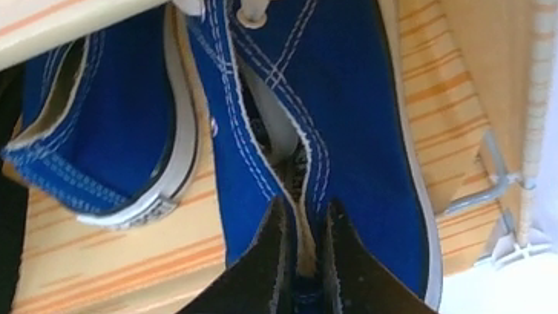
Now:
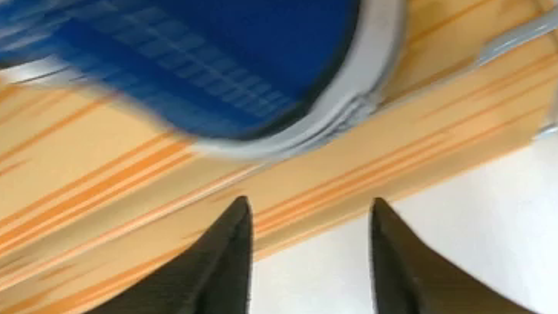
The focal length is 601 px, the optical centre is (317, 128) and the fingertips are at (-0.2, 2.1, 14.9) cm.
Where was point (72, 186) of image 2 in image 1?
[147, 262]
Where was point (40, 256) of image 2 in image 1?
[131, 303]
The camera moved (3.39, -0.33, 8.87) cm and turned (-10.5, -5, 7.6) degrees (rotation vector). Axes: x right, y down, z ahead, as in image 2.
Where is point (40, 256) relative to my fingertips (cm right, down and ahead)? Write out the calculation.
In image 1: (131, 303)
Lens distortion: small
With the camera's turn undone = (131, 303) rotated by (10.5, 5, -7.6) degrees = (209, 204)
Disparity in x = 209 − 40 = 169 px
Pixels from centre = 209 − 317 = -108 px
Depth = (focal length × move right − pixels from centre × move ahead) ÷ disparity = (601 × 3.39 − (-108) × 8.87) ÷ 169 = (2037.39 − (-957.96)) ÷ 169 = 2995.35 ÷ 169 = 17.7 cm
Right of the camera = (x − centre x) × depth ÷ focal length = (40 − 317) × 17.7 ÷ 601 = -8.2 cm
Down from the camera = (y − centre y) × depth ÷ focal length = (256 − 128) × 17.7 ÷ 601 = 3.8 cm
Offset = (right, down, depth) − fingertips = (-8.2, 3.8, 17.7) − (-0.2, 2.1, 14.9) = (-8.0, 1.7, 2.8) cm
Would closing now pinch that exact spot? no
